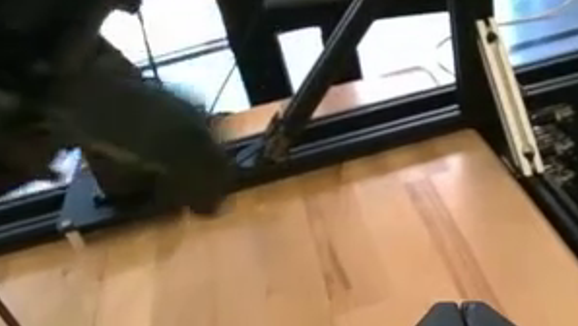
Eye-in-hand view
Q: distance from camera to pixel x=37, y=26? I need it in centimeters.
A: about 21.9 cm
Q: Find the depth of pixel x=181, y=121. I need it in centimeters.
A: about 18.6 cm
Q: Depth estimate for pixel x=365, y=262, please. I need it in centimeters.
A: about 50.5 cm
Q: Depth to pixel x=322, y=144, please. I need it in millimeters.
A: about 650 mm
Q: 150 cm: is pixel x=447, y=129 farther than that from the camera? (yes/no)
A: no
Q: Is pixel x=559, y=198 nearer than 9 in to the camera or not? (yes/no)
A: no
